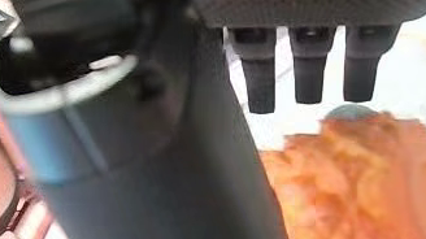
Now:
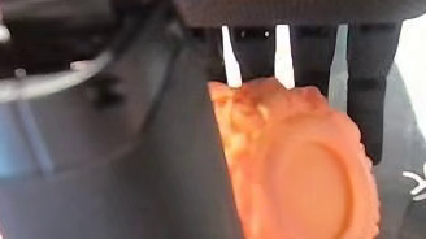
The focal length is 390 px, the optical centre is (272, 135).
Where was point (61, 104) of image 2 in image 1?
moved
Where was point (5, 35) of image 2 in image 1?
on the gripper
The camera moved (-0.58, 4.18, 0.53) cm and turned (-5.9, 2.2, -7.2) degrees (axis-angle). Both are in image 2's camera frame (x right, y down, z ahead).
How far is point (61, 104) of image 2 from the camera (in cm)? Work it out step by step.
Same point in image 1: it moved, so can't triangulate
Estimated depth: about 4.0 cm
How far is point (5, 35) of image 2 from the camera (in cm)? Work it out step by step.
Same point in image 1: it moves with the camera, so can't triangulate
Estimated depth: about 4.4 cm
